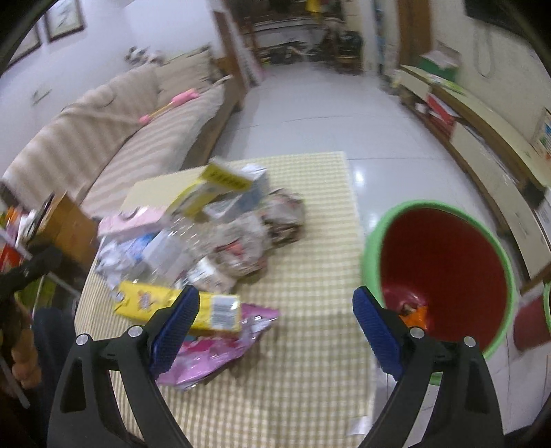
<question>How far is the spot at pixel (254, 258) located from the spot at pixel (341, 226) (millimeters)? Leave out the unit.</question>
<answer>134</answer>
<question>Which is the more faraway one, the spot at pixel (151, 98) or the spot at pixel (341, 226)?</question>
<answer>spot at pixel (151, 98)</answer>
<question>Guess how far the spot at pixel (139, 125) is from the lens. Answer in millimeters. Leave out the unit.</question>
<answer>1095</answer>
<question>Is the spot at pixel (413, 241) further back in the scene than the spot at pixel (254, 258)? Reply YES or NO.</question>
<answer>YES.</answer>
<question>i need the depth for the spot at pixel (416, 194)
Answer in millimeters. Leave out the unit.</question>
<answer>864</answer>
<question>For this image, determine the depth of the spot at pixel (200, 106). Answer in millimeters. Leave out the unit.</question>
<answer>1035</answer>
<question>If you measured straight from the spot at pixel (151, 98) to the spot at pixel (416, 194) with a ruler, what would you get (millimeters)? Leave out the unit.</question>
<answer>1891</answer>
